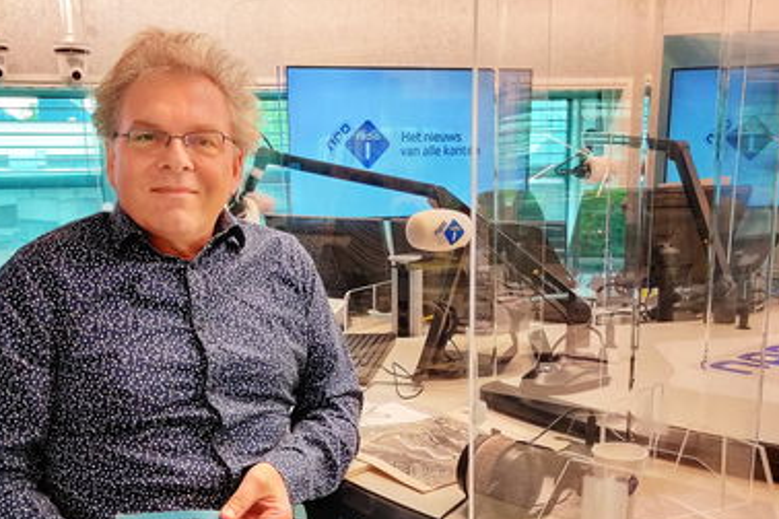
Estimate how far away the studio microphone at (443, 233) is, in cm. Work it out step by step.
Edges: (404, 230), (474, 230)
Physical span parallel to the image plane ≈ 13.4 cm
Span in pixels = 474 − 404 = 70 px
Focal length ≈ 910 px
Distance from the camera = focal length × physical span / span in pixels = 910 × 13.4 / 70 = 174.2 cm
